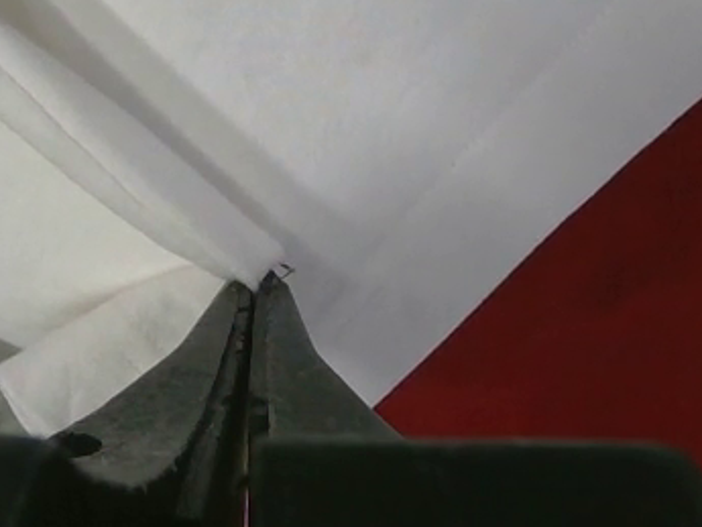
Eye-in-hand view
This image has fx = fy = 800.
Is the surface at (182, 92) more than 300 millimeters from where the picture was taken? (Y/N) N
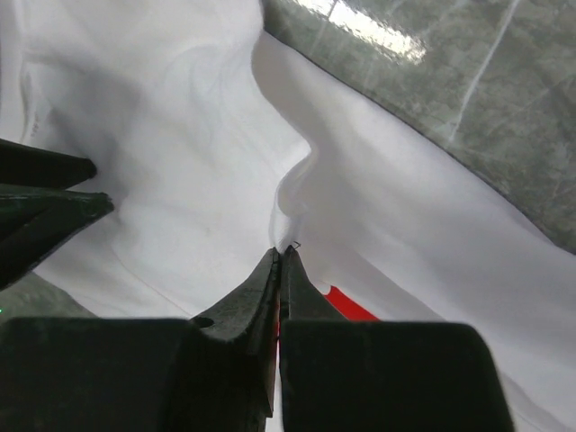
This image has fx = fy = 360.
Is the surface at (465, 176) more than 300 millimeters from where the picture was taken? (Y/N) N
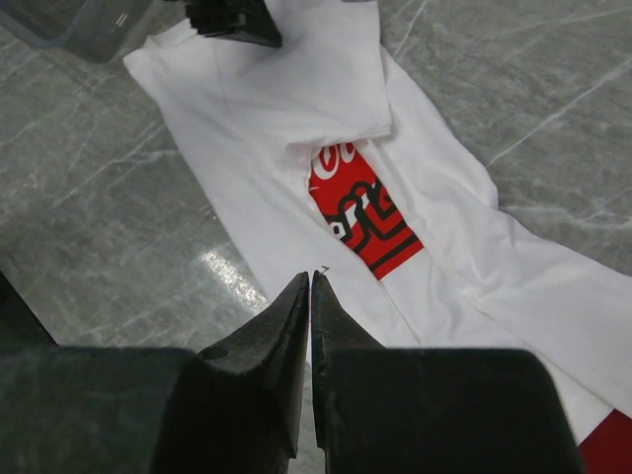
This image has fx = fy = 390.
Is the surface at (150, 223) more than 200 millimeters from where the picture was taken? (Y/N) Y
